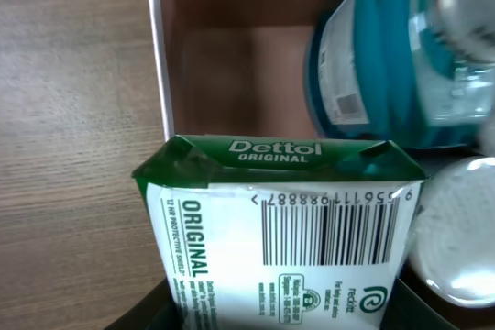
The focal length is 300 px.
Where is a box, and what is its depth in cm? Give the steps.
Location: (279, 239)
Edge pixels: (154, 231), (407, 236)
Span in the image = sqrt((407 - 154)^2 + (236 - 231)^2) = 253 px
Real span: about 4.9 cm
Distance from the camera = focal length * real span / span in the image = 300 * 4.9 / 253 = 5.8 cm
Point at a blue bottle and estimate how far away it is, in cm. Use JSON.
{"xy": [385, 82], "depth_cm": 11.2}
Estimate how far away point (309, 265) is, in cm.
6.0
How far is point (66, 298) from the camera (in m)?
0.205
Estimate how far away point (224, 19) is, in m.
0.196
